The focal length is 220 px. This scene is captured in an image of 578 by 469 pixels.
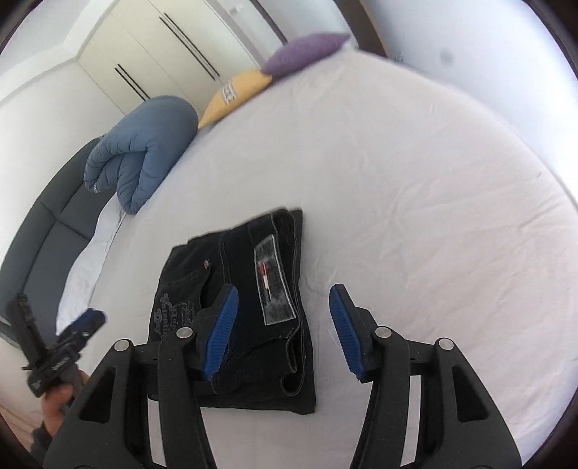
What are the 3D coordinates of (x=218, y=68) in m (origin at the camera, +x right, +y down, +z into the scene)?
(-0.711, -1.756, 1.723)

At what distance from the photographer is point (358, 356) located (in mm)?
71

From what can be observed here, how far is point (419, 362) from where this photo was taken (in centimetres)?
6.4

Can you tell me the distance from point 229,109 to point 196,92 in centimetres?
163.8

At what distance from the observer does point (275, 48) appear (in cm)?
183.4

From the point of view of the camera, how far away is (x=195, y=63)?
163.1 cm

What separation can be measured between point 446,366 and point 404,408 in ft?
0.084

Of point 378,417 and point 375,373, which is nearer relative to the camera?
point 378,417

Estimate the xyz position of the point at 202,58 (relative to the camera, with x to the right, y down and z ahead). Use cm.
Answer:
(-86.6, -183.6, 160.3)

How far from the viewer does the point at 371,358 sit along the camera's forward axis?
0.225 ft

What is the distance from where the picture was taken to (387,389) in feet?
0.172

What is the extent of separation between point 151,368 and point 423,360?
10.2 centimetres

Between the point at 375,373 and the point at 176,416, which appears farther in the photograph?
the point at 375,373

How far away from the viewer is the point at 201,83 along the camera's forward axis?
182.8cm

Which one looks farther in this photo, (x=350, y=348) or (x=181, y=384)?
(x=350, y=348)

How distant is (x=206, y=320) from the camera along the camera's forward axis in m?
0.088

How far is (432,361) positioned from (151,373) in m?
0.106

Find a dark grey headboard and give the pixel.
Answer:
(43,235)
